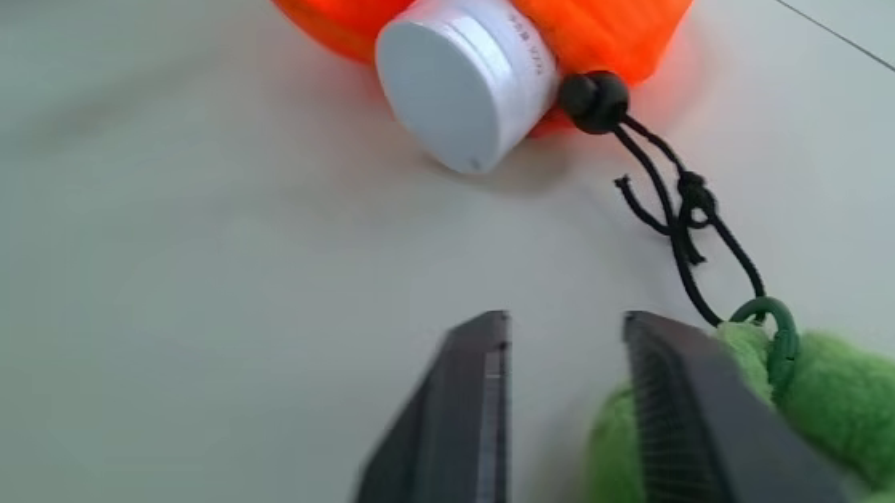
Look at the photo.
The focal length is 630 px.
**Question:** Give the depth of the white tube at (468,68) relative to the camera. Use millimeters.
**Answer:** approx. 154mm

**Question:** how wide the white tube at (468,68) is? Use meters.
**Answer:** approx. 0.04m

